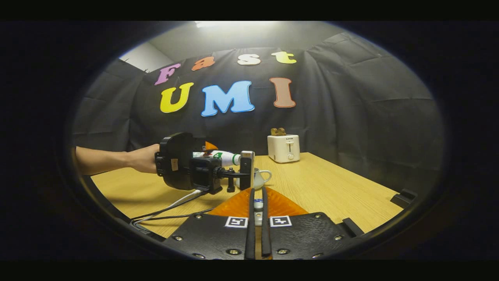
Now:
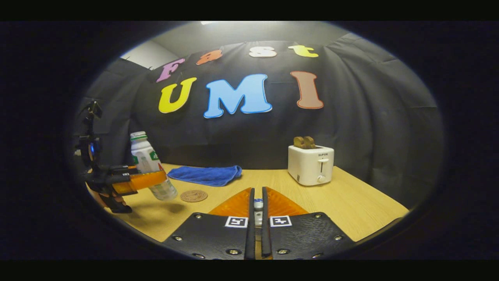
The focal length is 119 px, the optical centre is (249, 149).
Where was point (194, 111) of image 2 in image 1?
[192, 110]
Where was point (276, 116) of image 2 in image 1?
[257, 114]
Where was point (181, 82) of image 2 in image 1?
[180, 86]
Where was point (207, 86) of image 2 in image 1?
[203, 90]
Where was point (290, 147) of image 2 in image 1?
[268, 136]
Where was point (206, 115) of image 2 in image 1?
[203, 114]
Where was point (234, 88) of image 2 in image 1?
[225, 92]
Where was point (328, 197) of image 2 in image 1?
[297, 168]
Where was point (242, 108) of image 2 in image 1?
[232, 108]
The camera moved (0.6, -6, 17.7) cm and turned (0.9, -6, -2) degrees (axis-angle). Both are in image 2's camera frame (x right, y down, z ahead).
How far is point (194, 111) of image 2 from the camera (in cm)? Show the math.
In image 1: (192, 110)
Lens distortion: too large to triangulate
Estimated depth ≈ 57.6 cm
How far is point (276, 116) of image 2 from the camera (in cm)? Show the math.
In image 1: (257, 114)
Lens distortion: too large to triangulate
Estimated depth ≈ 52.1 cm
